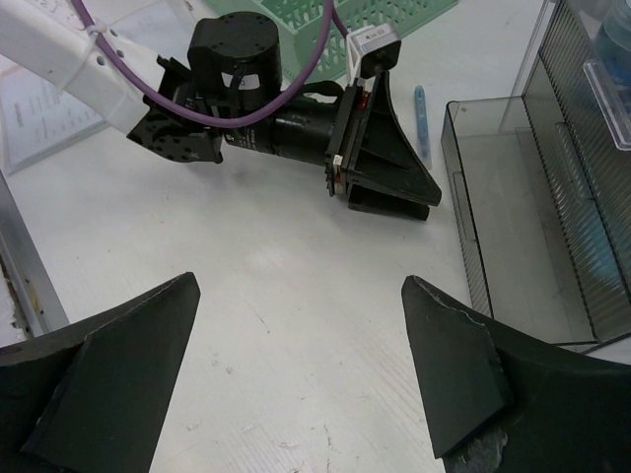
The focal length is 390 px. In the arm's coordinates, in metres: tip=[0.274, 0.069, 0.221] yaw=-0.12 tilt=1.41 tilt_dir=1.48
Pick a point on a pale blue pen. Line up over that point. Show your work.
Pale blue pen: at (419, 94)
Going straight down, the gripper lands at: (340, 381)
Error right in the image ≈ 0.102 m
Error up in the image ≈ 0.322 m
Image right, in the arm's axes = (cos(yaw), sin(yaw)) = (cos(-0.12), sin(-0.12)) = (0.993, -0.120)
Image up, in the arm's axes = (-sin(yaw), cos(yaw)) = (0.120, 0.993)
Move = error right × image right + error up × image up = 0.102 × (0.993, -0.120) + 0.322 × (0.120, 0.993) = (0.140, 0.308) m
Goal = tip + move = (0.274, 0.069) + (0.140, 0.308) = (0.414, 0.377) m
Distance to move = √(0.140² + 0.308²) = 0.338 m
Lined up to begin with (within 0.02 m)? 0.338 ≥ 0.02, so no
